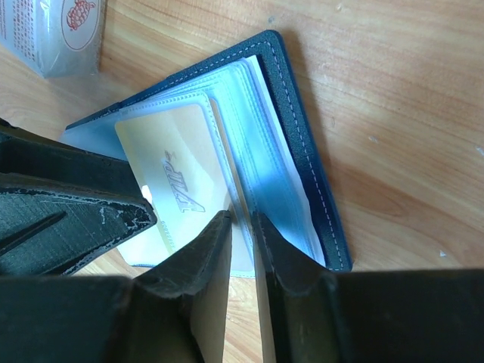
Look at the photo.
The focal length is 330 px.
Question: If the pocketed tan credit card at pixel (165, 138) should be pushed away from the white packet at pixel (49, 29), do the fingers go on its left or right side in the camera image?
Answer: left

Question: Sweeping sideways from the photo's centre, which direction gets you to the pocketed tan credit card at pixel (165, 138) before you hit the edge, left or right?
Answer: left

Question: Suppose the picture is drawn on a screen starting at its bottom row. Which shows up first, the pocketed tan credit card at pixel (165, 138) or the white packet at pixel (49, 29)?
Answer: the pocketed tan credit card

